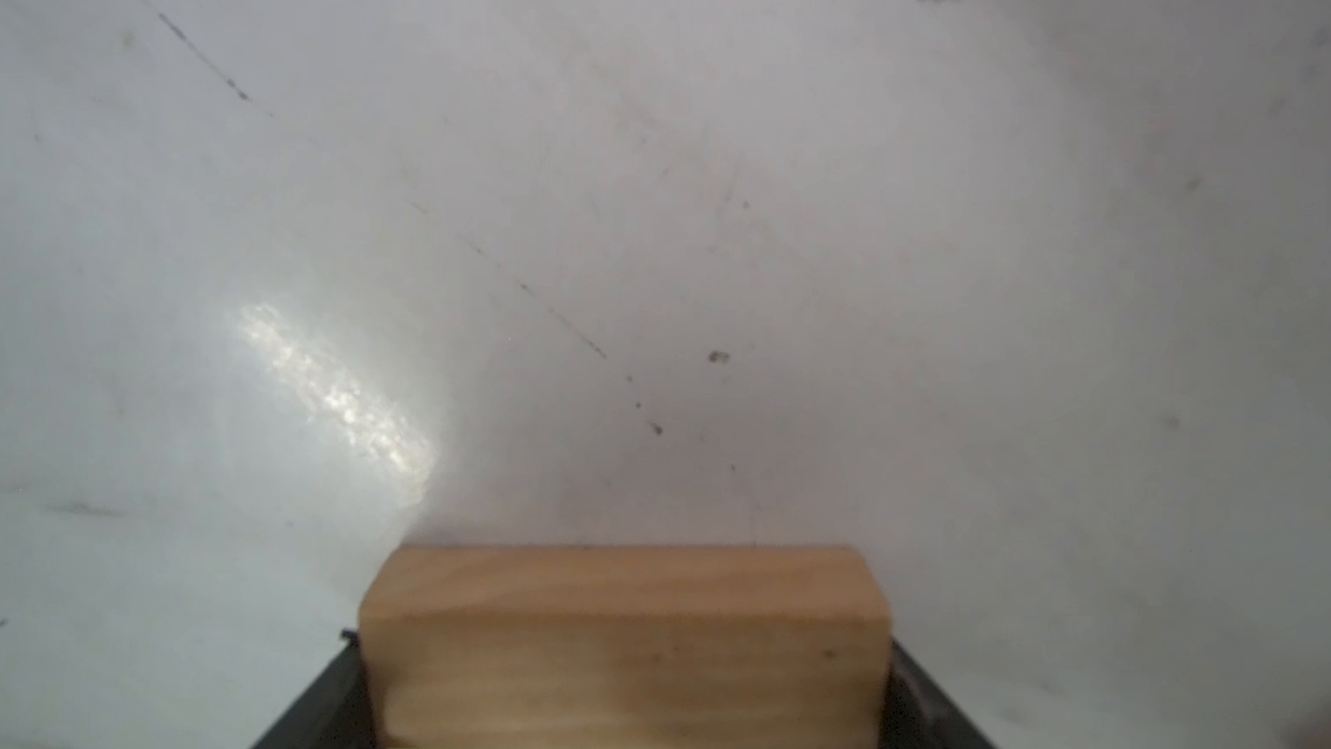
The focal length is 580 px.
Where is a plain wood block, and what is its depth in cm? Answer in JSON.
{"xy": [526, 649], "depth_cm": 8.1}
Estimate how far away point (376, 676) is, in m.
0.08
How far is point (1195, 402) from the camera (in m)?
0.09
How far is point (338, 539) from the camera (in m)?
0.10
